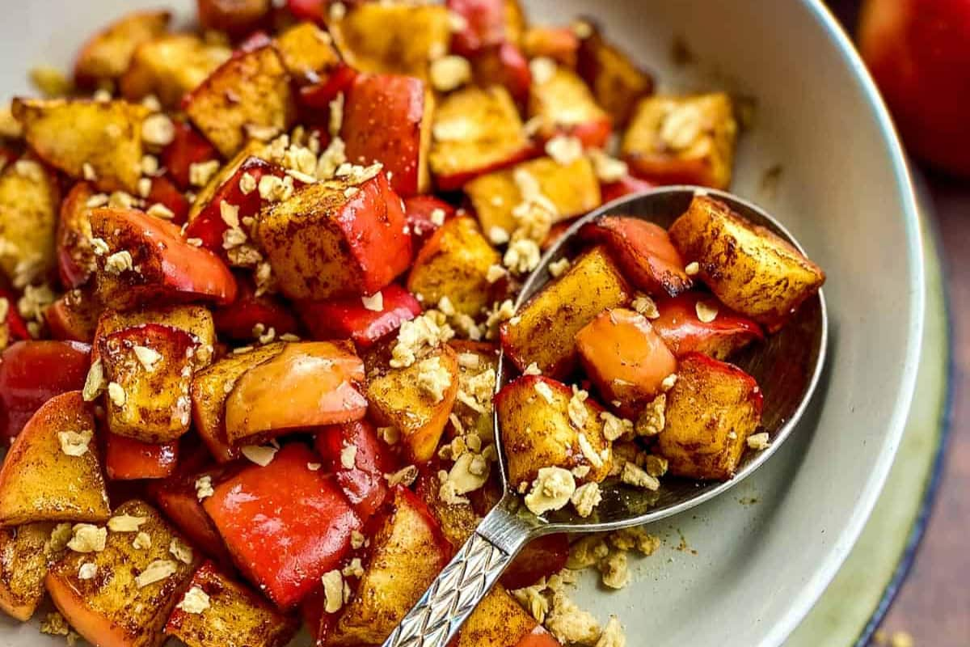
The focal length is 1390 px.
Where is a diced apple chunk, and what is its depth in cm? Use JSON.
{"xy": [744, 262], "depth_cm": 24.9}
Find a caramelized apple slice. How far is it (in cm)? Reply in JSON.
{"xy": [296, 392], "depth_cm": 23.9}
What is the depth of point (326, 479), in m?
0.248
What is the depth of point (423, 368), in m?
0.247
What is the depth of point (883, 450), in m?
0.250
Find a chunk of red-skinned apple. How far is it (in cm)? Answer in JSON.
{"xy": [284, 523], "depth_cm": 24.3}
